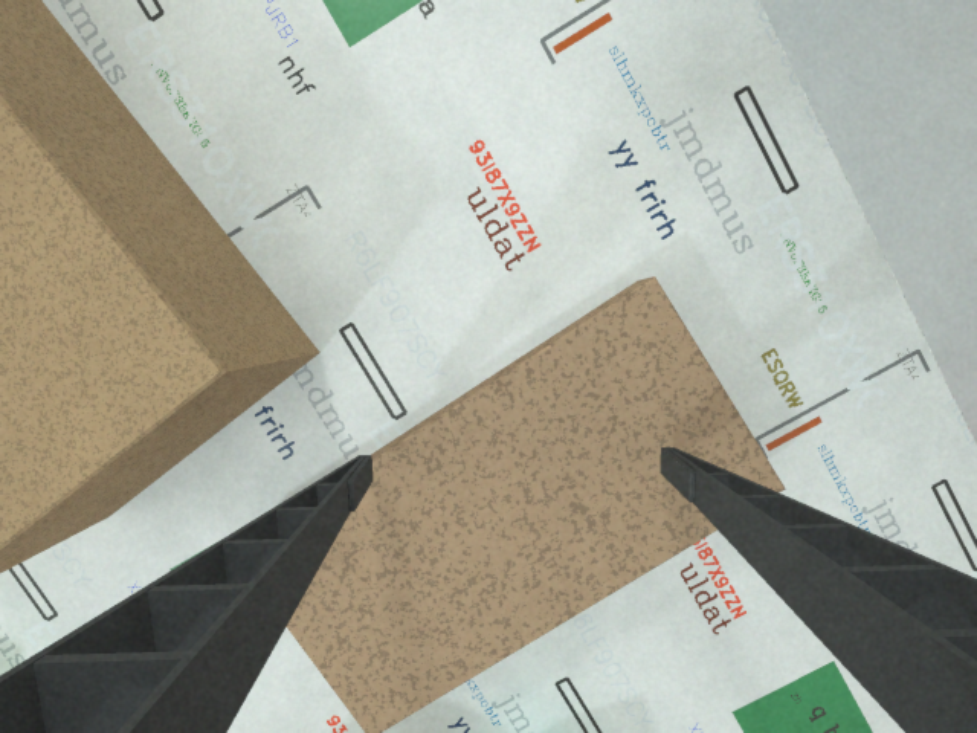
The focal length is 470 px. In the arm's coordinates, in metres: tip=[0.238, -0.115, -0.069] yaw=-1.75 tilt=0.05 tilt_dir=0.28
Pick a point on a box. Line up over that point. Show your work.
Box: pixel (521, 507)
Spot straight below the gripper: (515, 456)
Error right in the image: about 0.002 m
Error up in the image: about -0.020 m
Image right, in the arm's axes = (cos(yaw), sin(yaw)) = (cos(-1.75), sin(-1.75)) = (-0.178, -0.984)
Image up, in the arm's axes = (-sin(yaw), cos(yaw)) = (0.984, -0.178)
Move = error right * image right + error up * image up = 0.002 * (-0.178, -0.984) + (-0.020) * (0.984, -0.178) = (-0.020, 0.002) m
New position = tip + move = (0.238, -0.115) + (-0.020, 0.002) = (0.218, -0.113) m
Length of the move = sqrt((-0.020)^2 + 0.002^2) = 0.02010 m
Already lined up (within 0.02 m)? 0.02010 >= 0.02, so no
